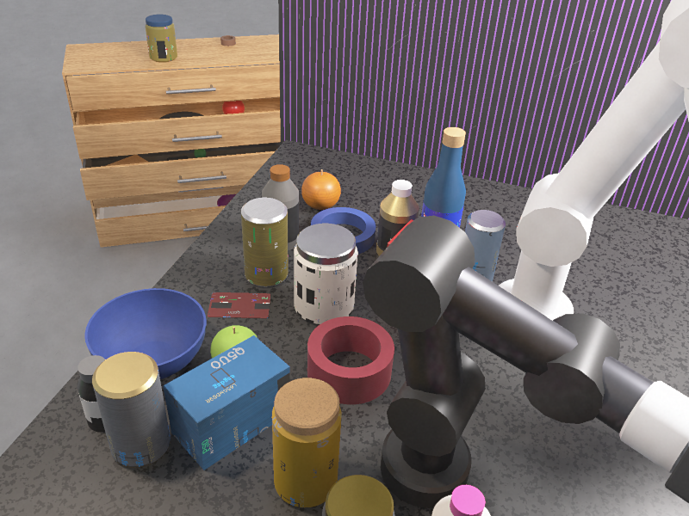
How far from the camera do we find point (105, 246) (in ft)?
7.29

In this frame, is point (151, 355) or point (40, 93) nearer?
point (151, 355)

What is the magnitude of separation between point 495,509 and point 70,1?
14.840ft

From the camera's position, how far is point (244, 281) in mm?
1008

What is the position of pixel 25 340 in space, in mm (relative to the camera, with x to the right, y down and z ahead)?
(-898, 232, 1875)

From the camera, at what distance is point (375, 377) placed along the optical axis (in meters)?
0.81

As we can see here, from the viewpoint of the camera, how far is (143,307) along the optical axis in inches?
35.44

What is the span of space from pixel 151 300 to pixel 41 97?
8.716 feet

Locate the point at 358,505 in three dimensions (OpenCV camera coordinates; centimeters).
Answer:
(1.3, 22.3, 59.9)

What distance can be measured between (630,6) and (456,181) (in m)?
0.41

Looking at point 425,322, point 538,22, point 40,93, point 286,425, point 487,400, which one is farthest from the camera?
point 40,93

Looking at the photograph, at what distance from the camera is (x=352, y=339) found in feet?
2.91

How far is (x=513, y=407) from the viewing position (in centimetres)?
83.5

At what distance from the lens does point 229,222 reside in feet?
3.72

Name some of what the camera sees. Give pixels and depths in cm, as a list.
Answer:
- card (239, 305): 96.3 cm
- bottle (395, 212): 101.2 cm

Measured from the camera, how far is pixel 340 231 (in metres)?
0.91

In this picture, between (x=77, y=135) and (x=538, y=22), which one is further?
(x=77, y=135)

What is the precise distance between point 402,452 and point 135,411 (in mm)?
287
